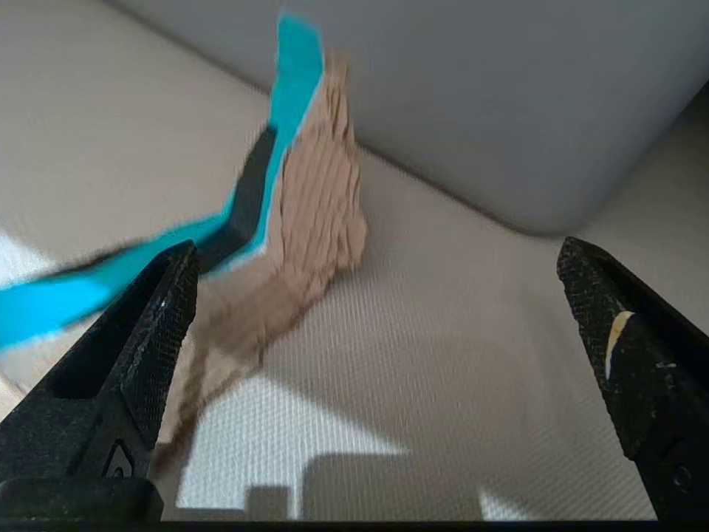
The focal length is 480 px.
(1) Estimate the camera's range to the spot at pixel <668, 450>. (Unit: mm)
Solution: It's roughly 76 mm from the lens.
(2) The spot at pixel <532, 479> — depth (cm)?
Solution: I'd estimate 11.8 cm.
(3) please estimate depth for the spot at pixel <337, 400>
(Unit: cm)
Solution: Close to 12.6 cm.
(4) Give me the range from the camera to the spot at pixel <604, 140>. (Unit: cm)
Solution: 15.3 cm, roughly.
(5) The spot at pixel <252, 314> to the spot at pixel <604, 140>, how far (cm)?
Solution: Around 12.3 cm, point to point.
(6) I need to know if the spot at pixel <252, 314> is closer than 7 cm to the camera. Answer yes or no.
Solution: no
